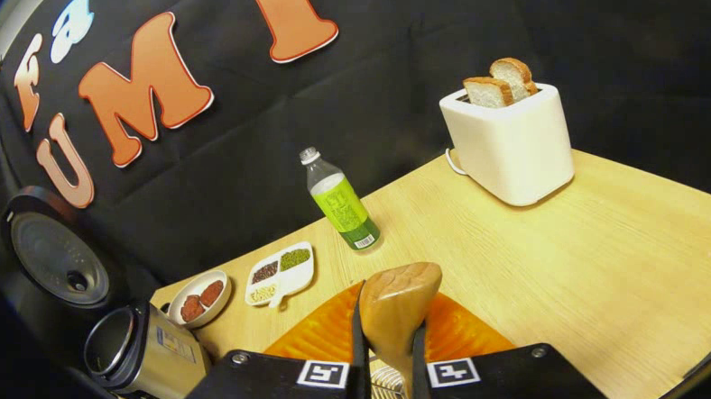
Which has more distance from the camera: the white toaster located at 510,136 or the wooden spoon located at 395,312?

the white toaster

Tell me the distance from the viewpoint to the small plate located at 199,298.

22.1 inches

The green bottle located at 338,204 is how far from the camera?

16.9 inches

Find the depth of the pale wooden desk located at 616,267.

7.7 inches

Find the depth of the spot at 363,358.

3.6 inches

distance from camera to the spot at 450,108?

15.6 inches

